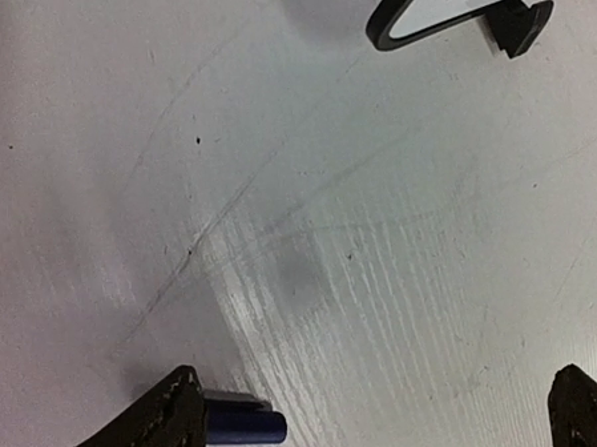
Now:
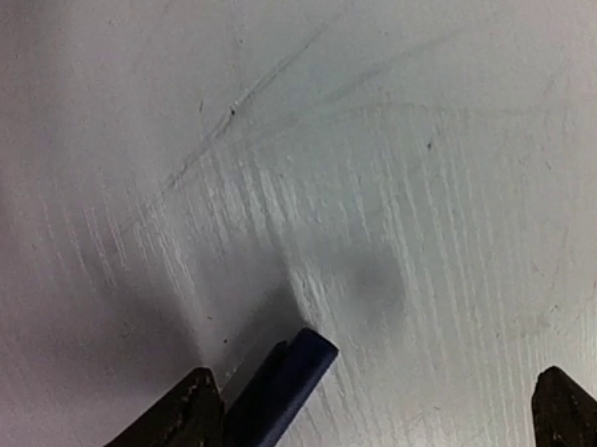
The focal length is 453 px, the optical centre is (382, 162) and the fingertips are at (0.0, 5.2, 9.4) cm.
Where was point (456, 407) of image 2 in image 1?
out of view
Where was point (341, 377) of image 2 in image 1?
[297, 441]
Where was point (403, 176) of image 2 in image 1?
[330, 283]
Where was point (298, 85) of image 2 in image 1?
[238, 226]
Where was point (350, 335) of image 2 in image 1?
[299, 410]
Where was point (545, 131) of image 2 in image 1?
[457, 224]
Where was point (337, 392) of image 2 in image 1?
out of view
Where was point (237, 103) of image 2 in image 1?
[192, 245]
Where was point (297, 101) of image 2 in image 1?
[238, 238]
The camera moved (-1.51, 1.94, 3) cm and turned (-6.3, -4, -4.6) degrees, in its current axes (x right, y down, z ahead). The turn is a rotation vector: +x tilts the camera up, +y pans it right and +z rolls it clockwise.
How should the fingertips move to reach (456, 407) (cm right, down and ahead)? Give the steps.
Match in image 1: out of view, so can't triangulate
Estimated depth ≈ 14.1 cm
Right of the camera ≈ 2.6 cm
Down from the camera ≈ 8.6 cm
Offset = (right, down, depth) − fingertips = (2.6, 8.6, 14.1) − (0.0, 5.2, 9.4) = (2.6, 3.4, 4.7) cm
Is that point where the fingertips would close? no
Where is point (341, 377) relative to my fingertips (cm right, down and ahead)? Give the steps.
Match in image 1: (297, 441)
Lens distortion: too large to triangulate
Estimated depth ≈ 11.6 cm
Right of the camera ≈ -1.1 cm
Down from the camera ≈ 6.0 cm
Offset = (right, down, depth) − fingertips = (-1.1, 6.0, 11.6) − (0.0, 5.2, 9.4) = (-1.1, 0.8, 2.2) cm
Is that point where the fingertips would close? no
